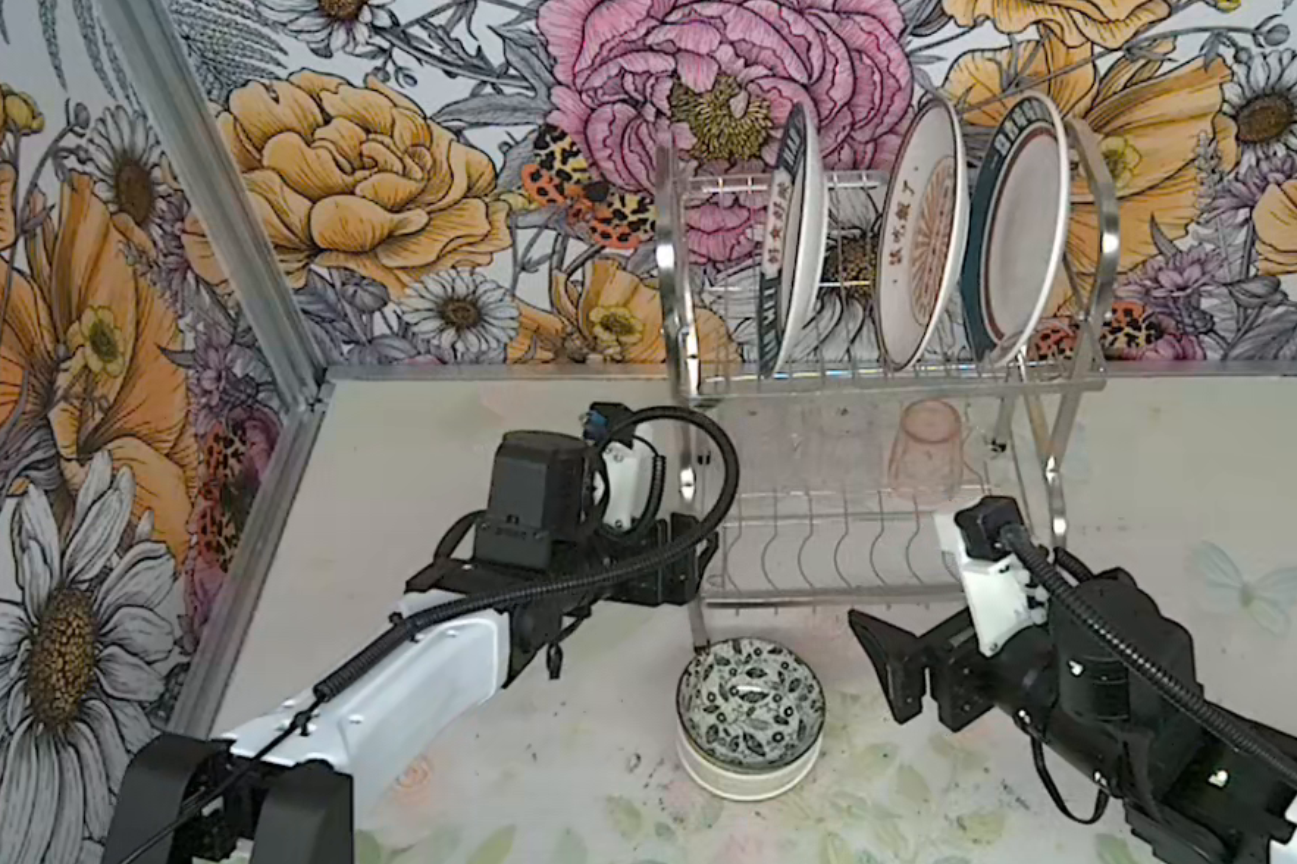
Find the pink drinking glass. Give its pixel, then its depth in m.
(921, 447), 1.031 m
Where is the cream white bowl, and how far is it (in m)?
(776, 780), 0.861 m
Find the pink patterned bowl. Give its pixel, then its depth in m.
(746, 701), 0.924 m
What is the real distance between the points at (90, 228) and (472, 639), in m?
0.57
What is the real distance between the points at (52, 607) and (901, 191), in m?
0.74
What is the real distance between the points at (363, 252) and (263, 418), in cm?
21.8
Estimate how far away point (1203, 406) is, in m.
1.24
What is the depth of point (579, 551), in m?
0.77
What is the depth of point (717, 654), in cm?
90.6
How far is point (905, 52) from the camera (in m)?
1.00
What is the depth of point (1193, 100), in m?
1.04
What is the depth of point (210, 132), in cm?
104.0
